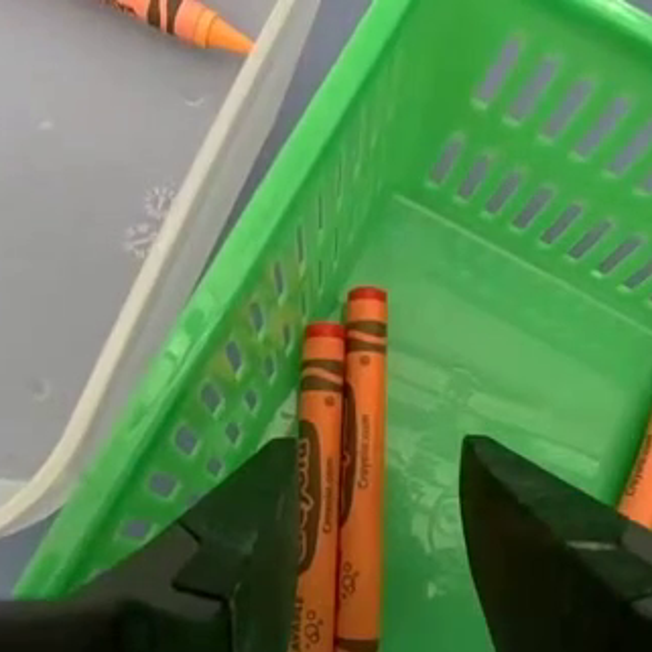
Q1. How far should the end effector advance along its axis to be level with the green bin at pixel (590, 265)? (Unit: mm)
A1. Around 49 millimetres.

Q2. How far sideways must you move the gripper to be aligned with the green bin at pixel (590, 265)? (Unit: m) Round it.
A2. Right by 0.05 metres.

